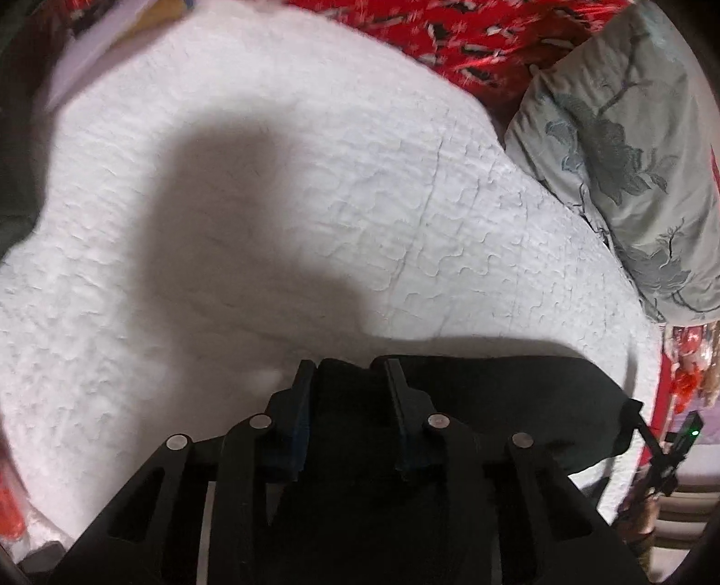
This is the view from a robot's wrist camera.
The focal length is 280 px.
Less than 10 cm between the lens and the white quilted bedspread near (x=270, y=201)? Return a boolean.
False

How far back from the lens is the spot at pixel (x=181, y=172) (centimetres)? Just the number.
13.2

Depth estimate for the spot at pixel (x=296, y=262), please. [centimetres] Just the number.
14.4

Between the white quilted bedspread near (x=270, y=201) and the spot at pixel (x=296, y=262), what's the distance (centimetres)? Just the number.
3.9

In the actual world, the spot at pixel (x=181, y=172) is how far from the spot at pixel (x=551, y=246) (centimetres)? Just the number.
30.5

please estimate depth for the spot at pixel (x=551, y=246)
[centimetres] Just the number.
22.5

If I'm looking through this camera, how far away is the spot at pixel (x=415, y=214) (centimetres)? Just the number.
17.4

